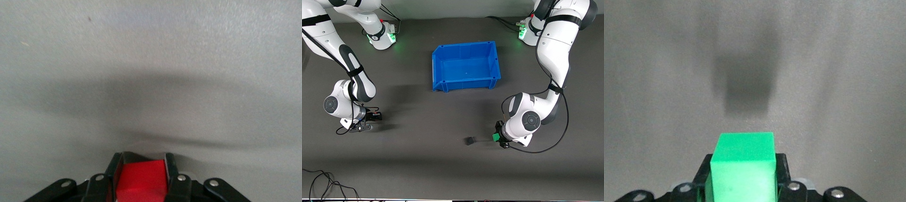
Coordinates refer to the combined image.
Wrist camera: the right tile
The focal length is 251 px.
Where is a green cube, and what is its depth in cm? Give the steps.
Location: (744, 175)
Edge pixels: (710, 175), (776, 173)
Span in pixels = sqrt((776 - 710)**2 + (175 - 173)**2) = 66 px
Actual span ~ 3.6 cm
Distance from the camera = focal length * actual span / span in pixels = 251 * 3.6 / 66 = 13.7 cm
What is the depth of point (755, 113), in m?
0.21
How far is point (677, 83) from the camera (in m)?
0.21
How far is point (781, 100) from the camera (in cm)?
20.9
